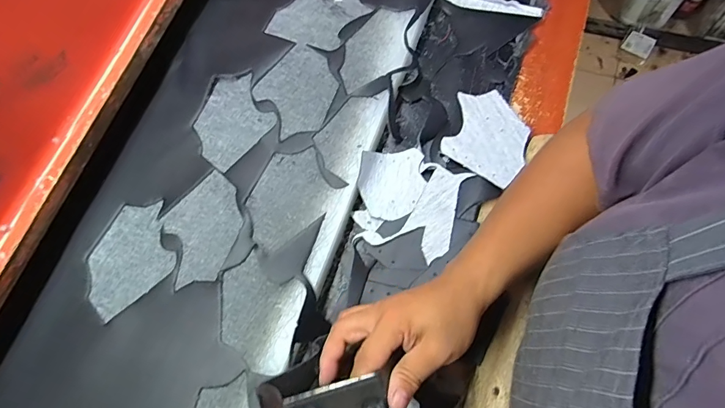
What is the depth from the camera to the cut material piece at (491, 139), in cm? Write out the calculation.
Edge pixels: (456, 97), (527, 140)
Physical size parallel to the image plane ≈ 10.3 cm
Apparent size = √((527 - 456)² + (140 - 97)²) = 83 px
Focal length ≈ 420 px
Distance = focal length · physical size / apparent size = 420 · 10.3 / 83 = 52.1 cm
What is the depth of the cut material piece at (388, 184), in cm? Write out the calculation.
Edge pixels: (389, 153), (389, 221)
Physical size parallel to the image plane ≈ 8.5 cm
Apparent size = 221 - 153 = 68 px
Distance = focal length · physical size / apparent size = 420 · 8.5 / 68 = 52.5 cm
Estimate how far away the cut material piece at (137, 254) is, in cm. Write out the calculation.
Edge pixels: (163, 200), (103, 324)
Physical size parallel to the image plane ≈ 16.3 cm
Apparent size = √((163 - 103)² + (324 - 200)²) = 138 px
Distance = focal length · physical size / apparent size = 420 · 16.3 / 138 = 49.6 cm
